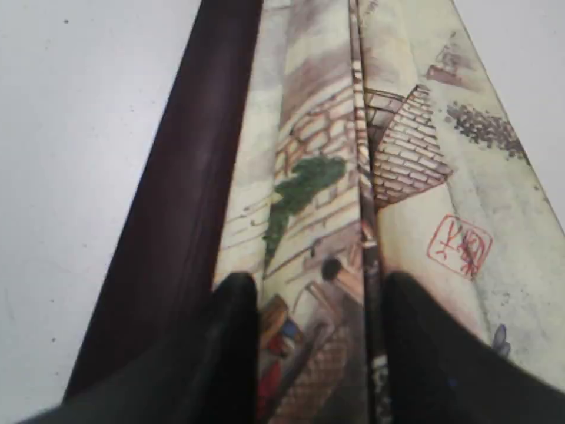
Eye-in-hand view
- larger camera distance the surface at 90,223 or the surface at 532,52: the surface at 532,52
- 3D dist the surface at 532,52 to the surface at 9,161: 187 millimeters
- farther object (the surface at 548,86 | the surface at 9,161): the surface at 548,86
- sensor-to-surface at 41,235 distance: 162 millimeters
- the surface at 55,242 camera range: 161 millimeters
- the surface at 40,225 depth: 162 millimeters
